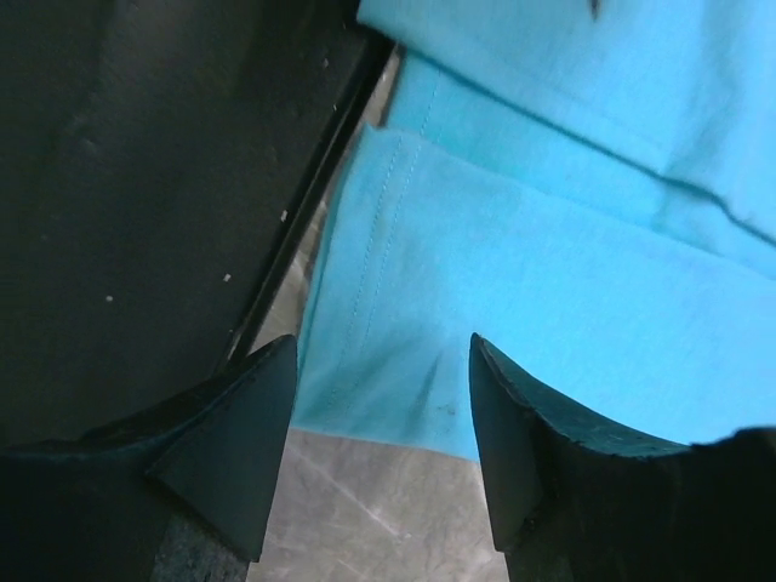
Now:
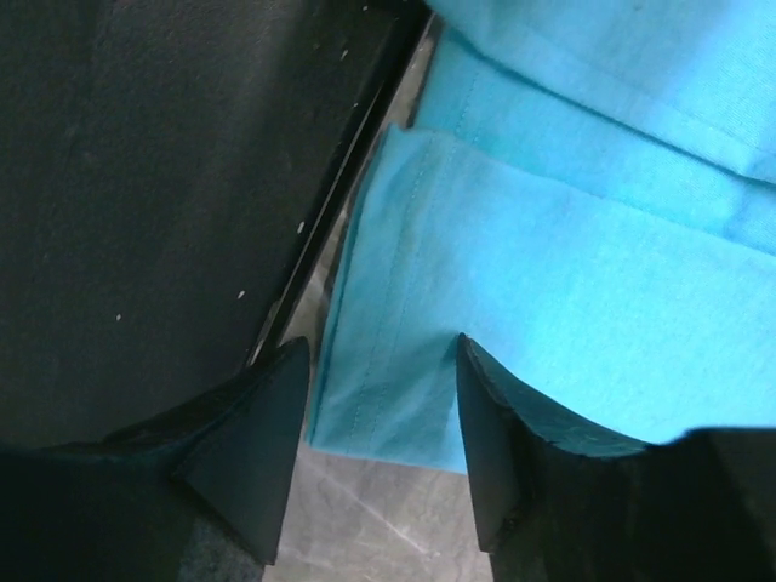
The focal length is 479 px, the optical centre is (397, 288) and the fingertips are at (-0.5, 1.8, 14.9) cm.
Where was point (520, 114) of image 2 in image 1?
[475, 119]
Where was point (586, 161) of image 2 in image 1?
[532, 162]
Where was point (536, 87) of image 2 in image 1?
[488, 95]
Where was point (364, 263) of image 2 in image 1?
[341, 249]
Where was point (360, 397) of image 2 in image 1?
[337, 374]
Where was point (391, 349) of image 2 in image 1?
[365, 329]
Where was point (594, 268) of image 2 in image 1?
[543, 256]
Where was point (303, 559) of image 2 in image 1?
[279, 544]
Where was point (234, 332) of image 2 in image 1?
[219, 314]
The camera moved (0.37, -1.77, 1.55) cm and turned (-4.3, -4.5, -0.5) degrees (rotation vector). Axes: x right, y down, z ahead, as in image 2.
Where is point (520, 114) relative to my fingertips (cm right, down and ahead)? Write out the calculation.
Same point in image 1: (475, 119)
Lens distortion: small
With the camera's turn undone = (475, 119) rotated by (4.3, 4.5, 0.5) degrees = (519, 75)
Parallax in y = 75 - 114 = -39 px
Pixels from centre = 75 - 288 = -213 px
Depth = (focal length · move down - pixels from centre · move ahead) / parallax = (479 · (-1.77) - (-213) · 1.55) / (-39) = (-847.83 - (-330.15)) / (-39) = -517.68 / (-39) = 13.3 cm
Right of the camera = (x - centre x) · depth / focal length = (520 - 397) · 13.3 / 479 = 3.4 cm
Down from the camera = (y - centre y) · depth / focal length = (114 - 288) · 13.3 / 479 = -4.8 cm
Offset = (right, down, depth) - fingertips = (3.4, -4.8, 13.3) - (-0.5, 1.8, 14.9) = (3.9, -6.6, -1.6) cm
Between the fingers? no
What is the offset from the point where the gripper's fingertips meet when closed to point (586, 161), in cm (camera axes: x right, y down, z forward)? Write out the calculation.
Same point in image 1: (532, 162)
Lens distortion: small
With the camera's turn undone = (532, 162) rotated by (4.3, 4.5, 0.5) degrees = (579, 120)
Parallax in y = 120 - 161 = -41 px
Pixels from centre = 120 - 288 = -168 px
Depth = (focal length · move down - pixels from centre · move ahead) / parallax = (479 · (-1.77) - (-168) · 1.55) / (-41) = (-847.83 - (-260.4)) / (-41) = -587.43 / (-41) = 14.3 cm
Right of the camera = (x - centre x) · depth / focal length = (586 - 397) · 14.3 / 479 = 5.6 cm
Down from the camera = (y - centre y) · depth / focal length = (161 - 288) · 14.3 / 479 = -3.8 cm
Offset = (right, down, depth) - fingertips = (5.6, -3.8, 14.3) - (-0.5, 1.8, 14.9) = (6.1, -5.6, -0.6) cm
Between the fingers? no
